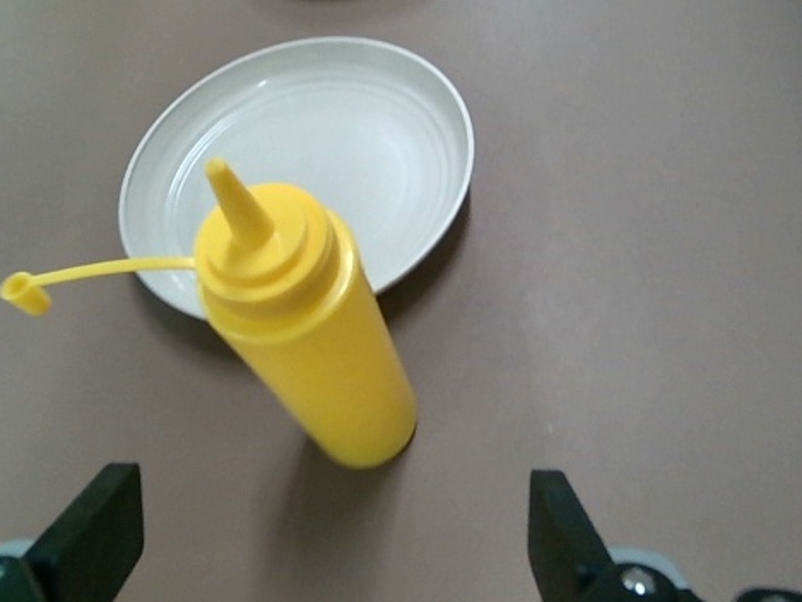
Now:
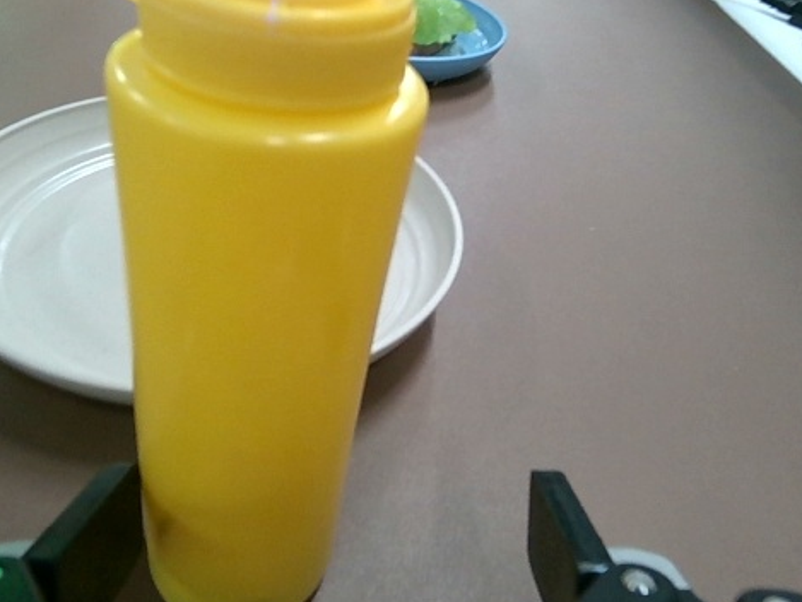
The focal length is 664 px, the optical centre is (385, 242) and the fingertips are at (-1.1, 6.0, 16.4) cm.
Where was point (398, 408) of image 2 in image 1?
[449, 287]
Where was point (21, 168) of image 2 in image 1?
[177, 140]
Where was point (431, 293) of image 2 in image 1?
[459, 186]
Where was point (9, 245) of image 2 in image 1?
[183, 189]
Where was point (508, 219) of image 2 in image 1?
[521, 78]
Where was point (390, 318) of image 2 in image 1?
[430, 223]
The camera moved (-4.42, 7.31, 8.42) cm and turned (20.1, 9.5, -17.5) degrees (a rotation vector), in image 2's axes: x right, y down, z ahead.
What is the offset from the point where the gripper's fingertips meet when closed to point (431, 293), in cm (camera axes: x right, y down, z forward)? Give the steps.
In image 1: (459, 186)
Lens distortion: small
Without the rotation = (459, 186) rotated by (-20.1, -9.5, 17.5) degrees = (327, 429)
Disparity in y = 429 - 293 = 136 px
Pixels from centre = 429 - 242 = 187 px
Depth = (focal length * move down - pixels from centre * move ahead) / disparity = (664 * 7.31 - 187 * 8.42) / 136 = (4853.84 - 1574.54) / 136 = 3279.3 / 136 = 24.1 cm
Right of the camera = (x - centre x) * depth / focal length = (431 - 385) * 24.1 / 664 = 1.7 cm
Down from the camera = (y - centre y) * depth / focal length = (293 - 242) * 24.1 / 664 = 1.9 cm
Offset = (right, down, depth) - fingertips = (1.7, 1.9, 24.1) - (-1.1, 6.0, 16.4) = (2.8, -4.1, 7.7) cm
Would closing now pinch that exact spot? no
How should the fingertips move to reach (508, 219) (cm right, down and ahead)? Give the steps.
In image 1: (521, 78)
Lens distortion: small
Without the rotation = (521, 78) rotated by (-20.1, -9.5, 17.5) degrees = (415, 342)
Disparity in y = 342 - 219 = 123 px
Pixels from centre = 342 - 242 = 100 px
Depth = (focal length * move down - pixels from centre * move ahead) / disparity = (664 * 7.31 - 100 * 8.42) / 123 = (4853.84 - 842) / 123 = 4011.84 / 123 = 32.6 cm
Right of the camera = (x - centre x) * depth / focal length = (508 - 385) * 32.6 / 664 = 6.0 cm
Down from the camera = (y - centre y) * depth / focal length = (219 - 242) * 32.6 / 664 = -1.1 cm
Offset = (right, down, depth) - fingertips = (6.0, -1.1, 32.6) - (-1.1, 6.0, 16.4) = (7.1, -7.1, 16.2) cm
Would closing now pinch that exact spot? no
